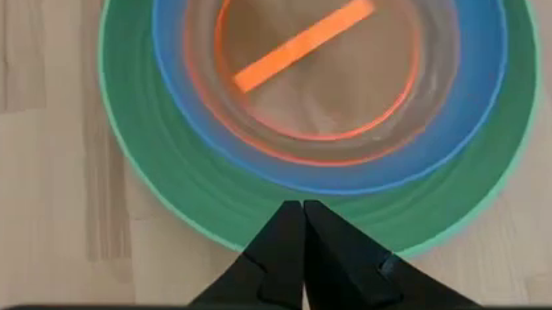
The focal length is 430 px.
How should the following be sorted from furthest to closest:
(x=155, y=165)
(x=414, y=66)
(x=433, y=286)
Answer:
(x=414, y=66)
(x=155, y=165)
(x=433, y=286)

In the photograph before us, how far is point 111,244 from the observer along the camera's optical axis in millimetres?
256

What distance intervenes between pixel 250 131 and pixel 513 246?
6.78 inches

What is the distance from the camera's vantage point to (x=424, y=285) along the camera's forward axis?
0.066 meters

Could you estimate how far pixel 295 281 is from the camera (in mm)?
66

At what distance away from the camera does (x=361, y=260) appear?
73 millimetres

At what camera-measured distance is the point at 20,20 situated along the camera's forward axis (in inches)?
11.08

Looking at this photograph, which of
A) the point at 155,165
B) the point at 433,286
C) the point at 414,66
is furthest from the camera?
the point at 414,66

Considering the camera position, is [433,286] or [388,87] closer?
[433,286]

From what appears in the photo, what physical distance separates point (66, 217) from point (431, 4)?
0.255 metres

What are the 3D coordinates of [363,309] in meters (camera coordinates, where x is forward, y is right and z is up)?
(0.062, 0.012, -0.022)

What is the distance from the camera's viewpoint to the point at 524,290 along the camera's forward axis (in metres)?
0.258

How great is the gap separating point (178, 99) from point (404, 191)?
0.438 feet

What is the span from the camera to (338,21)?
0.265m

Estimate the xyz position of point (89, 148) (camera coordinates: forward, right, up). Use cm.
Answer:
(26.7, -11.9, 0.4)

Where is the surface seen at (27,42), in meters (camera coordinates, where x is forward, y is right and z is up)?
(0.279, -0.168, 0.076)

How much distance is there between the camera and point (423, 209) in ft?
0.775

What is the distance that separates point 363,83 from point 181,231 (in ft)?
0.466

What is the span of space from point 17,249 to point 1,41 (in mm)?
140

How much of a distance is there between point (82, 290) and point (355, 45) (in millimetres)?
221

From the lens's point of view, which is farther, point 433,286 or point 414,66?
point 414,66

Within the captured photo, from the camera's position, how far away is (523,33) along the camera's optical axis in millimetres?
250
